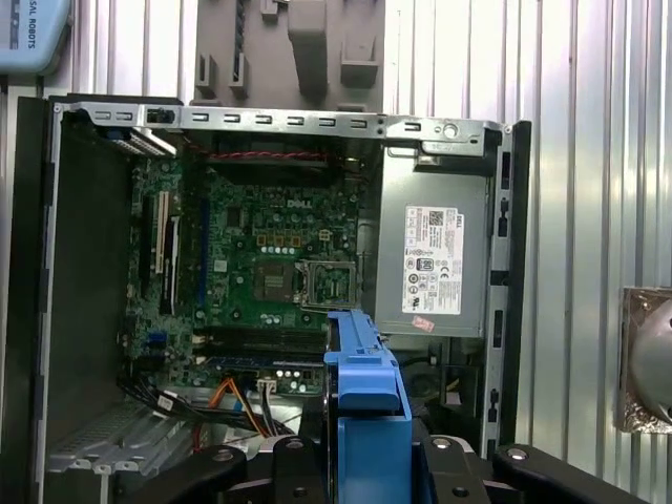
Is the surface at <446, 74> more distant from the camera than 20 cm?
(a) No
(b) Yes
(b)
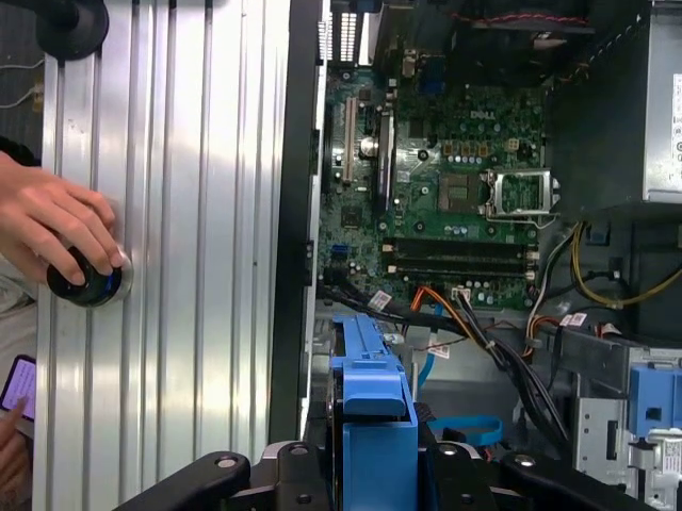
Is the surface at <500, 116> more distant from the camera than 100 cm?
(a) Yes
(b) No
(b)
